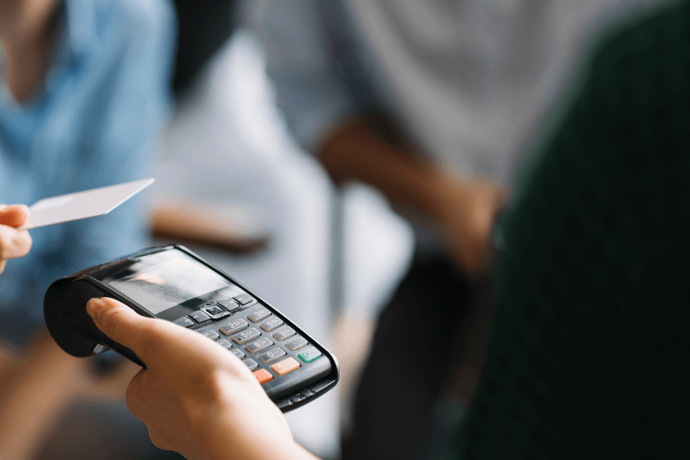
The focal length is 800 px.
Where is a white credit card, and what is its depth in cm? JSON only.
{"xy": [83, 204], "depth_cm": 42.6}
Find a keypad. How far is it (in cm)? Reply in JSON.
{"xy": [260, 343], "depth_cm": 39.2}
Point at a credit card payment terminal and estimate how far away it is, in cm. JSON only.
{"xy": [196, 311], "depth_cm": 40.0}
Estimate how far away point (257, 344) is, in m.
0.391
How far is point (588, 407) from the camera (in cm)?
27.9
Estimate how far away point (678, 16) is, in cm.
26.4
